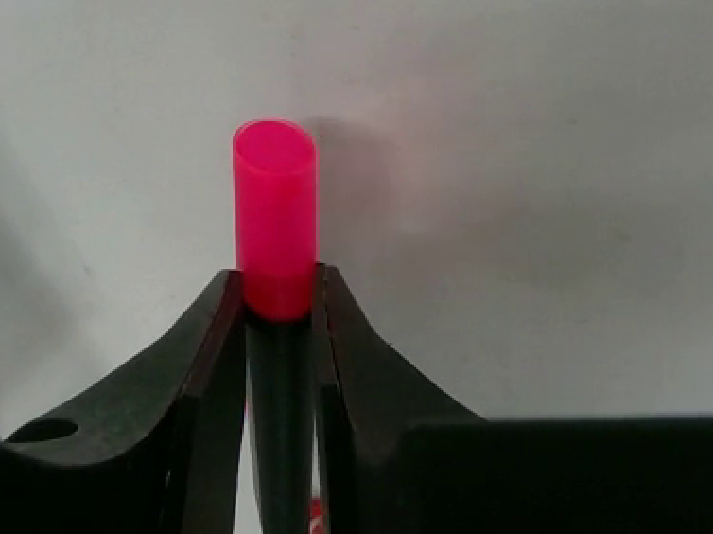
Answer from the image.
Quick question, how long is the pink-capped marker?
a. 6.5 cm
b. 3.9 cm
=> b. 3.9 cm
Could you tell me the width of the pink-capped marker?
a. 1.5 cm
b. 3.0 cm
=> a. 1.5 cm
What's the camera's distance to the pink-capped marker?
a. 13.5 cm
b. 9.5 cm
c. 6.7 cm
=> a. 13.5 cm
